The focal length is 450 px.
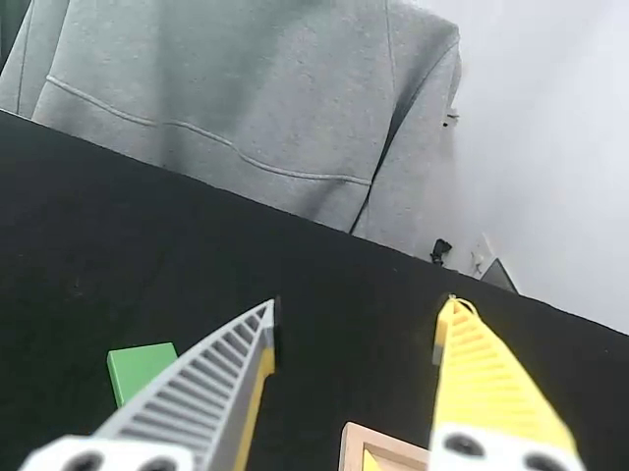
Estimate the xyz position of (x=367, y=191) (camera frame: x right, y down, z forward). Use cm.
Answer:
(7.3, -4.5, 52.1)

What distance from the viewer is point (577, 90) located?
0.932m

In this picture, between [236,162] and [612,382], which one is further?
[236,162]

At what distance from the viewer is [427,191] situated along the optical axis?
1.730ft

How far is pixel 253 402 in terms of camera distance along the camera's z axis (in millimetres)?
102

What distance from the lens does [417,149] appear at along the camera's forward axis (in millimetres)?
507

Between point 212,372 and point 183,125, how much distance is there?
0.440m

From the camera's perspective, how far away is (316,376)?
0.951 feet

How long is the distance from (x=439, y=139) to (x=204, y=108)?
0.267 meters

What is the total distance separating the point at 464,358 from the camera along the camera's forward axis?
0.338 ft

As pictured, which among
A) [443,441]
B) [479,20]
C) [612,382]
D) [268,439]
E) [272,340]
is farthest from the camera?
[479,20]

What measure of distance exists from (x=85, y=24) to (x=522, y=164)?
3.026 feet

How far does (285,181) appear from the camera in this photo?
1.662 feet

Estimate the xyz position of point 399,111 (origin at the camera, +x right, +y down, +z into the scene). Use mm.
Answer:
(107, -134, 504)

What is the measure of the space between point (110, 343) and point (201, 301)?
0.221ft

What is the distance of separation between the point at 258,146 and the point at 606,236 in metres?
0.635

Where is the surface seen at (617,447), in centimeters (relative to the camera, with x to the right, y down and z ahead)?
(23.8, 16.5, 33.6)

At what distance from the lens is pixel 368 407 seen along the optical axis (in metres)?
0.284

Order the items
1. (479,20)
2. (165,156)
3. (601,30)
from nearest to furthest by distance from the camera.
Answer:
(165,156)
(601,30)
(479,20)

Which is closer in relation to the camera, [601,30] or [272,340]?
[272,340]

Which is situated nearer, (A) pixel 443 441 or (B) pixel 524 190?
(A) pixel 443 441

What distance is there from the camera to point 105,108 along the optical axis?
18.36 inches

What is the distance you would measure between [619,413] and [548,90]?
83.9cm
